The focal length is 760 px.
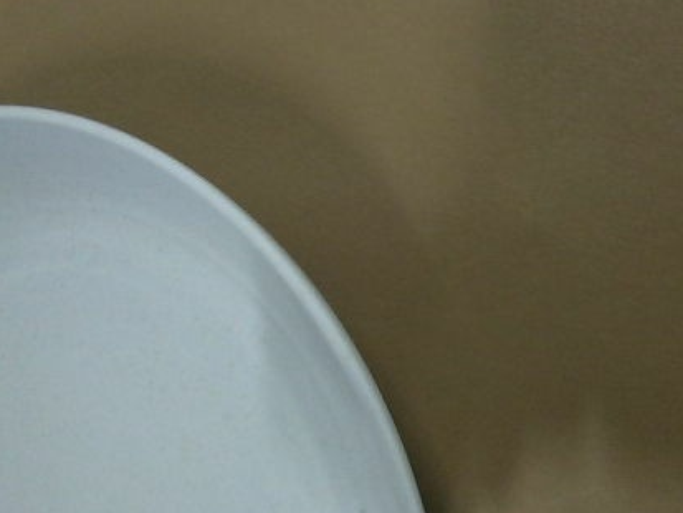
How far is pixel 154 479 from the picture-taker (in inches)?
8.20

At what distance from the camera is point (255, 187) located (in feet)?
0.697

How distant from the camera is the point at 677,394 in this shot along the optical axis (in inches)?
7.00

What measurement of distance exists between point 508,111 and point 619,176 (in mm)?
31

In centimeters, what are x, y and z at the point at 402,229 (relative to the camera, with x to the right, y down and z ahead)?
(1.6, -0.7, 19.8)

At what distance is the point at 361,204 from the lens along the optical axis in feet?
0.662

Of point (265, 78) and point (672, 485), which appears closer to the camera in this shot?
point (672, 485)

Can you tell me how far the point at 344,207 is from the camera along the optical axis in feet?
0.667

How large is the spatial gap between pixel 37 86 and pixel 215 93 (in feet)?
0.203

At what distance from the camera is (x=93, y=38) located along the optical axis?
227 mm

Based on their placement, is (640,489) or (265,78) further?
(265,78)

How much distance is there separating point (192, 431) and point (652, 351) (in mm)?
117

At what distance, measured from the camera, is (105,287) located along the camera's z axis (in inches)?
8.12

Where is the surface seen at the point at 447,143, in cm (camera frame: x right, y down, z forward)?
(2.7, -2.9, 19.2)

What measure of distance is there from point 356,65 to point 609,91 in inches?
2.52

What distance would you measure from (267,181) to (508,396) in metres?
0.086

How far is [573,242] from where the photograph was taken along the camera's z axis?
0.601ft

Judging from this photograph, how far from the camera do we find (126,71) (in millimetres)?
224

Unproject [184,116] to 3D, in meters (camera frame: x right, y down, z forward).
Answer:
(-0.045, -0.040, 0.219)

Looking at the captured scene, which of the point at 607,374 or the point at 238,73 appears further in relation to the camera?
the point at 238,73
